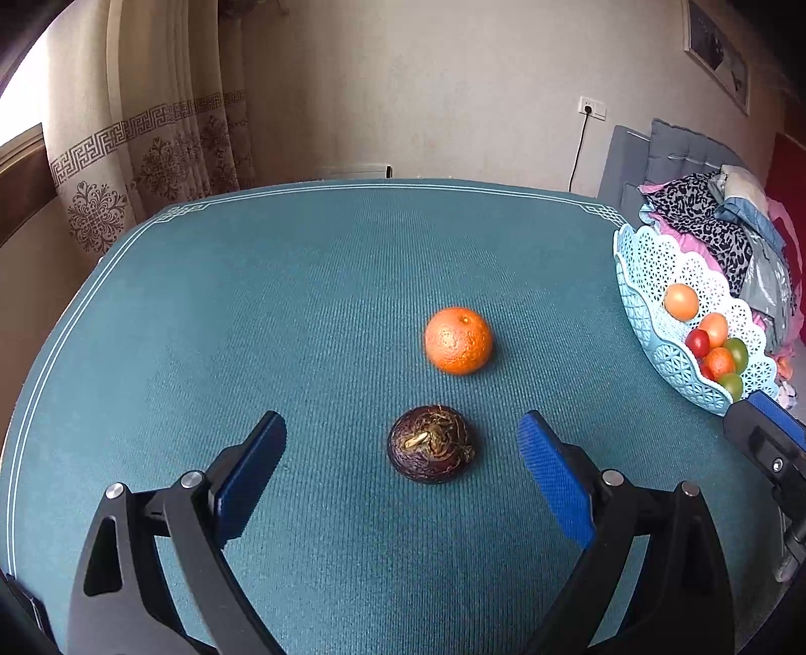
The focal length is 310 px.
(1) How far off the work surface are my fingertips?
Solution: 3 centimetres
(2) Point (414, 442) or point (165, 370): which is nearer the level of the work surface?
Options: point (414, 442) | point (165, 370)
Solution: point (165, 370)
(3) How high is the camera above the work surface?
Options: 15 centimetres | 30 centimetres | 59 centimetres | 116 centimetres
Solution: 15 centimetres
